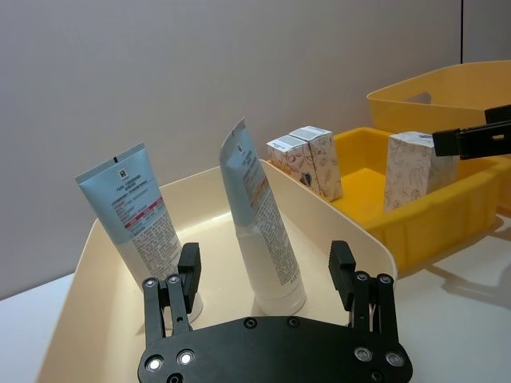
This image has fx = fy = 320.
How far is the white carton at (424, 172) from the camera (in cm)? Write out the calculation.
Physical span ≈ 6.7 cm
Endpoints: (387, 170), (455, 174)
Span in the image = √((455 - 387)² + (174 - 170)²) = 68 px
Distance = focal length × physical span / span in the image = 320 × 6.7 / 68 = 31.5 cm
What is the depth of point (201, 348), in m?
0.117
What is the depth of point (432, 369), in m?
0.221
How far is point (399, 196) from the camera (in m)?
0.347
